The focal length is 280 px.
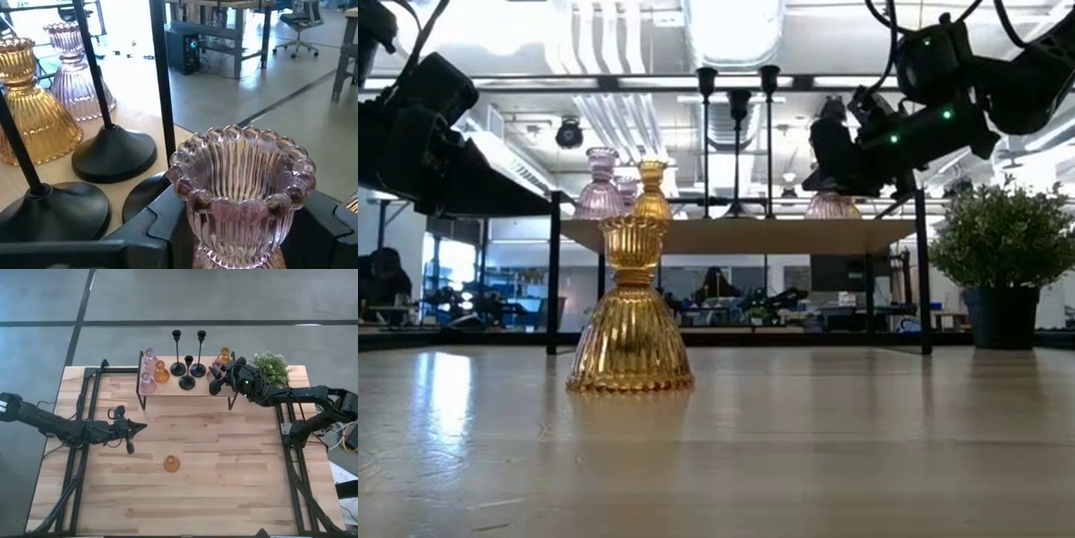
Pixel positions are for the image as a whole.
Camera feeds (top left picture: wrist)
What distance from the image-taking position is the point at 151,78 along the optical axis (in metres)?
3.52

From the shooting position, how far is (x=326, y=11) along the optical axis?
3.96 m

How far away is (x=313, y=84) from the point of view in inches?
117.95

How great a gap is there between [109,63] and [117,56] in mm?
189

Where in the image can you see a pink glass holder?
(240, 199)

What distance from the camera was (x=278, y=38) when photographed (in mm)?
4021

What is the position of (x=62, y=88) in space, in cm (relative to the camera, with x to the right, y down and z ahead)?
(-12.0, -4.7, 30.4)

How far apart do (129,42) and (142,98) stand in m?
1.70

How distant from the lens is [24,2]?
12.429ft

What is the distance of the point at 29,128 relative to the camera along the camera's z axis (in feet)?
0.78

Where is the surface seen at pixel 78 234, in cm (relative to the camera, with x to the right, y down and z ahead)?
(-5.5, 5.5, 15.9)

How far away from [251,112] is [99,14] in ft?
10.17

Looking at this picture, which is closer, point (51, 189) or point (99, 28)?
point (51, 189)

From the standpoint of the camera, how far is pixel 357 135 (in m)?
2.03

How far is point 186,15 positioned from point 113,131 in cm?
395.6

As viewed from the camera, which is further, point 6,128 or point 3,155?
point 3,155

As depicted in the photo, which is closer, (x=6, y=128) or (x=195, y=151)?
(x=195, y=151)

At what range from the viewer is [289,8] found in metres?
3.61
